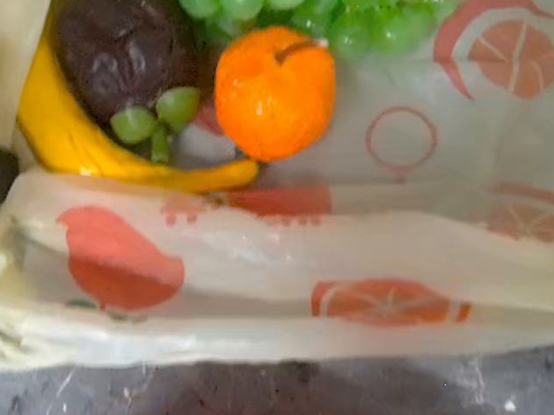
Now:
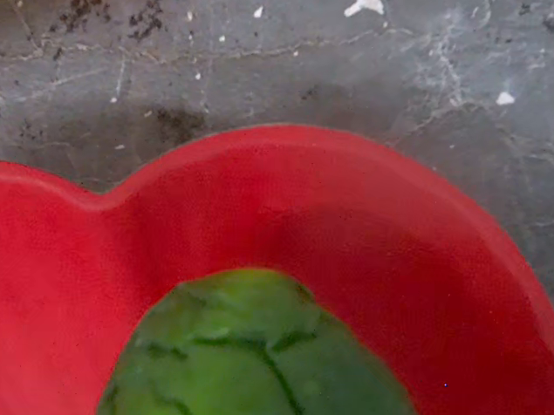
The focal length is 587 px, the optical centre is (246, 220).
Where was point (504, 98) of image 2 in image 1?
[509, 405]
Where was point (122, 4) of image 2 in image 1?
hidden
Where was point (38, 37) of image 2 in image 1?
hidden
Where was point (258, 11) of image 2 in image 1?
hidden
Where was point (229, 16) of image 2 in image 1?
hidden
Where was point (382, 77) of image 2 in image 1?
[436, 371]
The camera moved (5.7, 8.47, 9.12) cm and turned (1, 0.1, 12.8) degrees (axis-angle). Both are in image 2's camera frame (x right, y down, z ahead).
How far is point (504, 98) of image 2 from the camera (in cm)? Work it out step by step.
Same point in image 1: (509, 405)
Lens distortion: small, but non-square pixels can throw off triangulation
Depth ≈ 16.2 cm
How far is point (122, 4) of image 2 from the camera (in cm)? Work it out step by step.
Same point in image 1: hidden, so can't triangulate
Depth ≈ 17.4 cm
